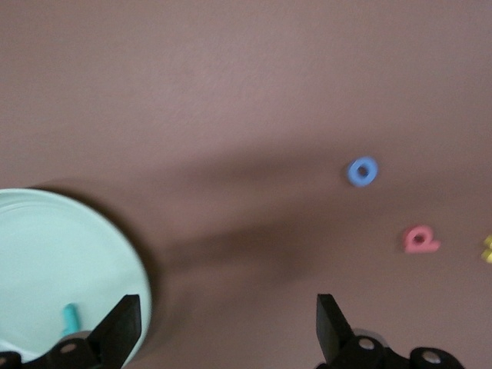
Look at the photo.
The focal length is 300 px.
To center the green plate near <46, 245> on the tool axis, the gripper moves 17.1 cm to the left and 0.1 cm up.
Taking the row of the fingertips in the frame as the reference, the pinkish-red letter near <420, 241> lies above it.
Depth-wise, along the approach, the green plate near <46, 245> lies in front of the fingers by 10.1 cm.
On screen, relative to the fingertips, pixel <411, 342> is lower.
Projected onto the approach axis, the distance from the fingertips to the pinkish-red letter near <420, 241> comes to 11.9 cm.
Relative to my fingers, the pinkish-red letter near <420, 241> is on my right.
